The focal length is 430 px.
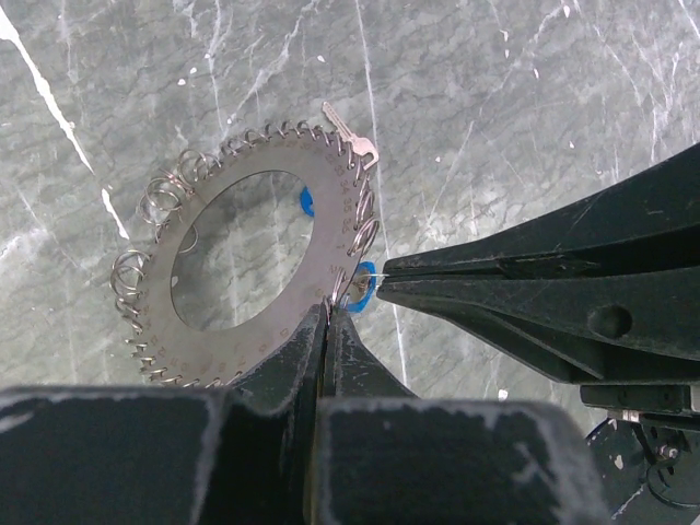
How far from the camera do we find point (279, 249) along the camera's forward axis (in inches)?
10.63

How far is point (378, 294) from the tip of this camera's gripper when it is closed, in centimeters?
1.8

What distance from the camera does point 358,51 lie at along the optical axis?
0.988 ft

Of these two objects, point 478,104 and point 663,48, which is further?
point 663,48

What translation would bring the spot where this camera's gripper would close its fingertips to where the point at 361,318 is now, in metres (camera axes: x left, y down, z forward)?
(-0.007, 0.017, 0.135)

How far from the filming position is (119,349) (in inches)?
9.26

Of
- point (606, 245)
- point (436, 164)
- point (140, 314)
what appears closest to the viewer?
point (606, 245)

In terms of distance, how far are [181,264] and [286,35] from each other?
0.166m

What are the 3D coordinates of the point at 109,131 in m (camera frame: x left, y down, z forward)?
(0.137, -0.076, 0.243)

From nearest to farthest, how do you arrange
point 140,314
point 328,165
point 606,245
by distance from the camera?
point 606,245 → point 328,165 → point 140,314

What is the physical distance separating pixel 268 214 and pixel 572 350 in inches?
7.48

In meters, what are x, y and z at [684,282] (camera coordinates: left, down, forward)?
(-0.072, 0.004, 0.091)

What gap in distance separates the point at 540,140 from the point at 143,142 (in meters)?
0.298

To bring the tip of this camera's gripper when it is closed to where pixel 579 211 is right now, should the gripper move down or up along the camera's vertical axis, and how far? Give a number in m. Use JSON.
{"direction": "up", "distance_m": 0.034}

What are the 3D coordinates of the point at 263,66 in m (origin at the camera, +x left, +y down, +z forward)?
(0.056, -0.129, 0.277)

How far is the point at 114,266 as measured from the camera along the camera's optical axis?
238 mm

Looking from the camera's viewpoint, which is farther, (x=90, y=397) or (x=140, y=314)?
(x=140, y=314)

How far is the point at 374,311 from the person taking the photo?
11.33 inches

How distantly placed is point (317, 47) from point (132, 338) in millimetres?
221

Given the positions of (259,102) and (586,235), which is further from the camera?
(259,102)

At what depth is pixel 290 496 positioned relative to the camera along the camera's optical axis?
67 millimetres

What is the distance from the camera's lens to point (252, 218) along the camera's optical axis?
266mm

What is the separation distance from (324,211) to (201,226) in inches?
4.20

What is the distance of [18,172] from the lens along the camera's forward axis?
22.6 cm

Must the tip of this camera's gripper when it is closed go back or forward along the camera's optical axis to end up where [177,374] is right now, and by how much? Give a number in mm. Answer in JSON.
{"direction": "forward", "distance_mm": 41}

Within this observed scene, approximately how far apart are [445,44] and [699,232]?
0.285 m

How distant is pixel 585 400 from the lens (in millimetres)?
153
